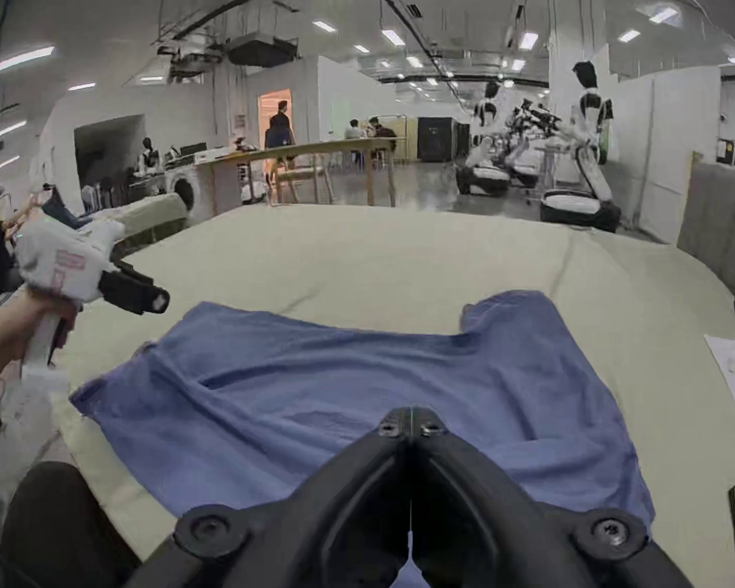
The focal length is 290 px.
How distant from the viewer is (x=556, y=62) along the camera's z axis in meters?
3.427

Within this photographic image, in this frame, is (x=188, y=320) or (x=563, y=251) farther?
(x=563, y=251)

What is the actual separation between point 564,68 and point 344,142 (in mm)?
5123

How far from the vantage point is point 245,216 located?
1.216 m

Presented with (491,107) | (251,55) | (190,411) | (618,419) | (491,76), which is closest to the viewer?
(618,419)

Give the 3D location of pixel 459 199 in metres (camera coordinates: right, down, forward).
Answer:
(1.154, -1.224, 3.476)

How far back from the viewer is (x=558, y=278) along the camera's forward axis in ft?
1.661

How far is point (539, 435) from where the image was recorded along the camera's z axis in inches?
8.88

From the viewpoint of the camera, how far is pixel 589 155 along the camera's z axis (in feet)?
5.550

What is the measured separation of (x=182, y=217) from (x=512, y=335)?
2.309 meters

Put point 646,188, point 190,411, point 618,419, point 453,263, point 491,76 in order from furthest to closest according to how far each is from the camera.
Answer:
1. point 491,76
2. point 646,188
3. point 453,263
4. point 190,411
5. point 618,419

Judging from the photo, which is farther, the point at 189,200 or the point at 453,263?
the point at 189,200

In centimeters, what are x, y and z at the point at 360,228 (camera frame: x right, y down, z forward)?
(-2.6, -20.1, 88.7)

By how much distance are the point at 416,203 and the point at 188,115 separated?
6779mm

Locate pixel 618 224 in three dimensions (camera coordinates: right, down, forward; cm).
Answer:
(202.2, -57.4, 172.3)

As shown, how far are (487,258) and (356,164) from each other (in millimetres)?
6605

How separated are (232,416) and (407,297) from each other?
13.03 inches

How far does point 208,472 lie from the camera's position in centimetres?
22.4

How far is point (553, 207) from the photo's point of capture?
195.2cm

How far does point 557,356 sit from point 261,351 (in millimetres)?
383

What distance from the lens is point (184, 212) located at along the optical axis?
6.258ft

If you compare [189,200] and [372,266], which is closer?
[372,266]

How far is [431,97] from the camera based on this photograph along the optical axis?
6.718 m
